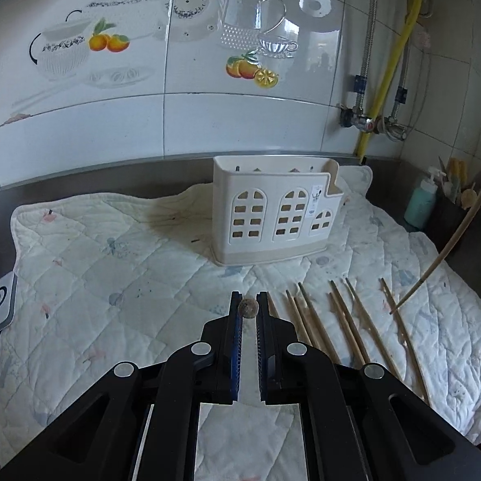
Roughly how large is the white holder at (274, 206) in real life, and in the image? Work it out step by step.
True size ≈ 15.3 cm
Edges: (277, 156), (277, 260)
Size in pixels = 260 - 156 = 104 px
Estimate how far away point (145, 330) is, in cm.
25.0
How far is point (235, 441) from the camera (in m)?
0.166
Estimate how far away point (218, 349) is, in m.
0.081
